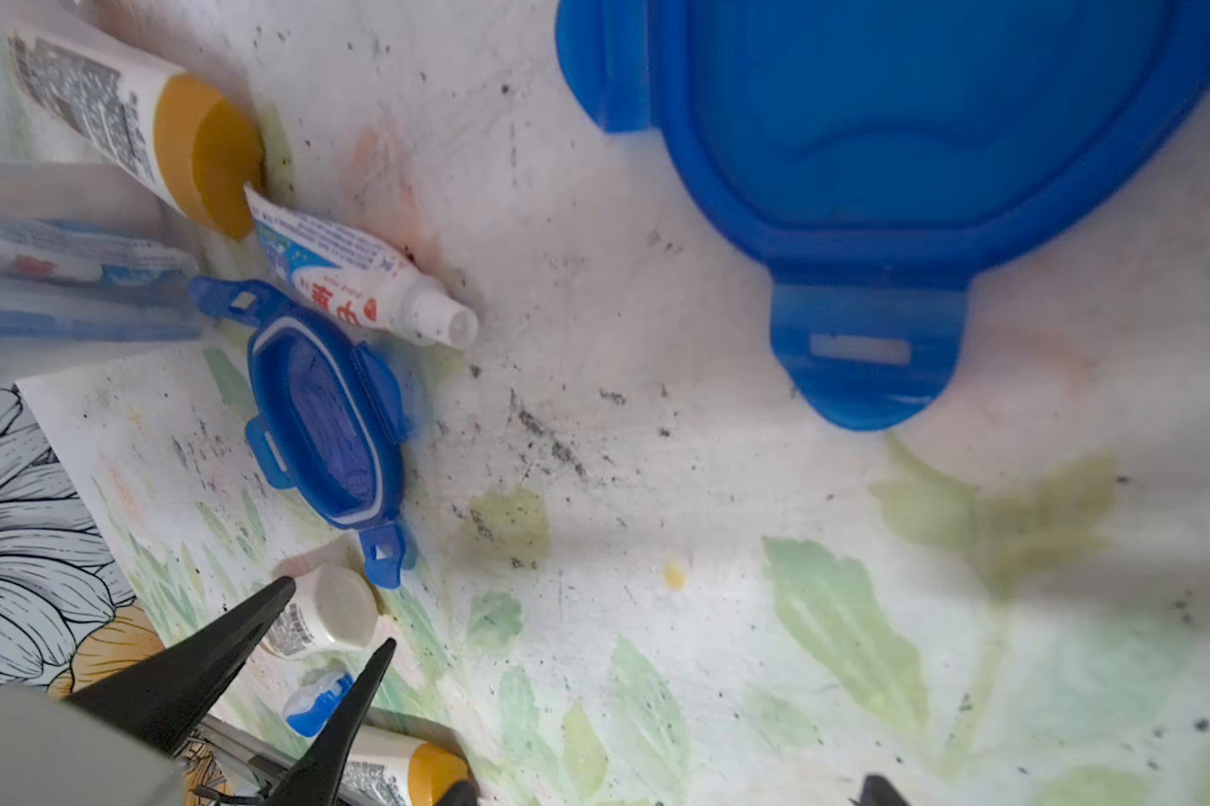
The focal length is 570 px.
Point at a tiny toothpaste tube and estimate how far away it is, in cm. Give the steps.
Position in the image: (351, 274)
Edges: (337, 320), (371, 236)
Size in the image = √((371 - 337)² + (320 - 236)²) = 91 px
True size ≈ 2.6 cm
Depth = focal length × true size / size in the image = 570 × 2.6 / 91 = 16.3 cm
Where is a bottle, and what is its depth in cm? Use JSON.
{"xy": [165, 127], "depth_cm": 17.8}
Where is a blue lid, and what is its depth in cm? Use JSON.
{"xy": [328, 429], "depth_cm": 22.7}
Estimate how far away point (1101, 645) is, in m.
0.105
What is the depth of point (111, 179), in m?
0.234
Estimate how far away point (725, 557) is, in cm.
14.7
